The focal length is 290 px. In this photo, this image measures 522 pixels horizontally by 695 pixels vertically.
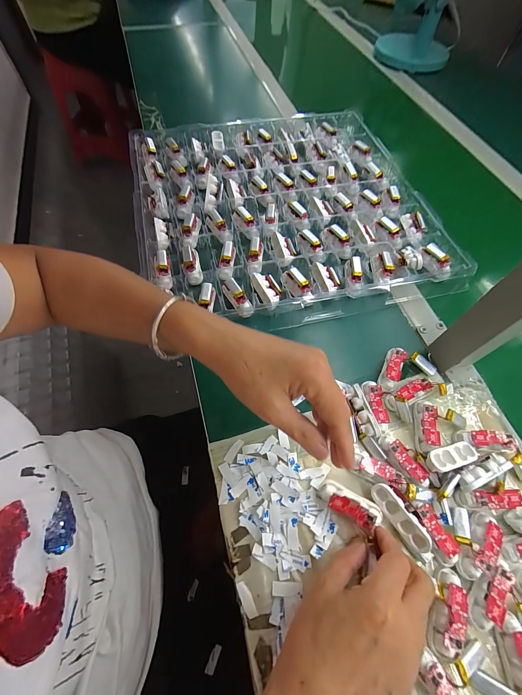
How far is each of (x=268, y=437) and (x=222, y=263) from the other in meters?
0.249

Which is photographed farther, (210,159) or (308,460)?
(210,159)

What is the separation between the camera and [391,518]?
0.921 feet

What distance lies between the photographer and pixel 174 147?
21.53 inches

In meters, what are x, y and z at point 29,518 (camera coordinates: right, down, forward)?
(-0.177, 0.130, 0.222)

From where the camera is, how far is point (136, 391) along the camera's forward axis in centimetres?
107.7

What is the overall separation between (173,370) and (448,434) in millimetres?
981

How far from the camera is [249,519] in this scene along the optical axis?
28.5 centimetres

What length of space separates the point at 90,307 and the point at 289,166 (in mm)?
427

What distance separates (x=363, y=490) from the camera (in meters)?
0.303

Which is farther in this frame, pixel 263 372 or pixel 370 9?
pixel 370 9

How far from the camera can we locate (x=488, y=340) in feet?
0.983

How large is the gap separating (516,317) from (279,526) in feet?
0.967

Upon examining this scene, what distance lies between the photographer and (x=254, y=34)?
1.349 m

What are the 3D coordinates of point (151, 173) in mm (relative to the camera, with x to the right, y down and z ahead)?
(-190, -303, 506)

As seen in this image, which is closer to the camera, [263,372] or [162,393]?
[263,372]

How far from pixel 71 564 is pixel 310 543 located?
20.5 cm

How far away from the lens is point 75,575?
0.237 m

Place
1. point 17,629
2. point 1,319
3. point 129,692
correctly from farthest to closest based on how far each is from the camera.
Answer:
1. point 129,692
2. point 1,319
3. point 17,629

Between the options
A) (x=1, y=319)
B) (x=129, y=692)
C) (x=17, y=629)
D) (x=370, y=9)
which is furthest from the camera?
(x=370, y=9)

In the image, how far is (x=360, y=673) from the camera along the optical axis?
0.188 m

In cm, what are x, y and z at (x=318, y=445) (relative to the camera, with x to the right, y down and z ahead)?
(4.4, 7.6, 22.6)

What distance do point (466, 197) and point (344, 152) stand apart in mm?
581
